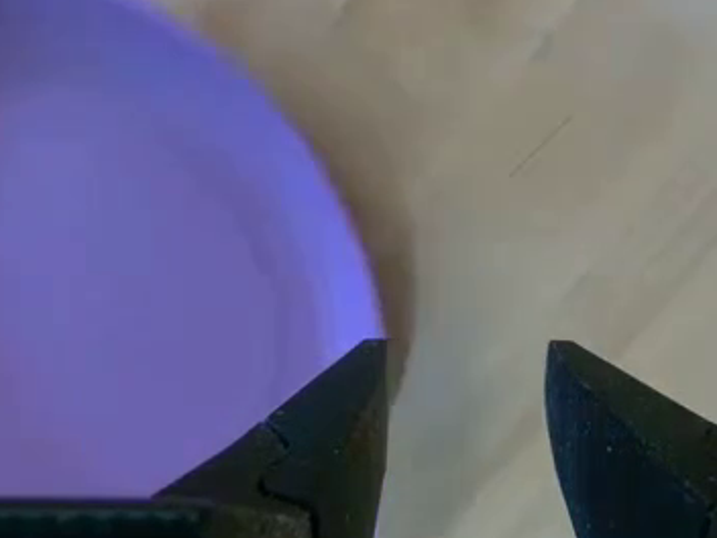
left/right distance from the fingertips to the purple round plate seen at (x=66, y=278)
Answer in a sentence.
Compared with the fingertips, the purple round plate seen at (x=66, y=278) sits off to the side by 111 millimeters to the left.

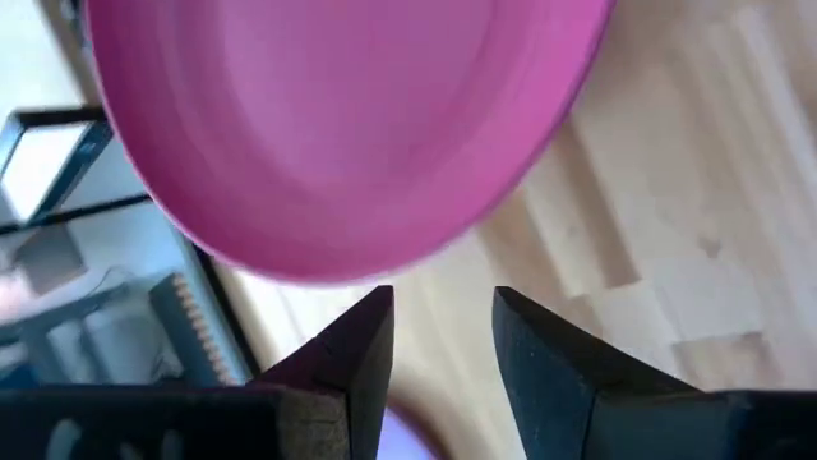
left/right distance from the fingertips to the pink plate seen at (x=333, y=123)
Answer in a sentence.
Compared with the fingertips, the pink plate seen at (x=333, y=123) sits off to the side by 40 millimeters to the left.

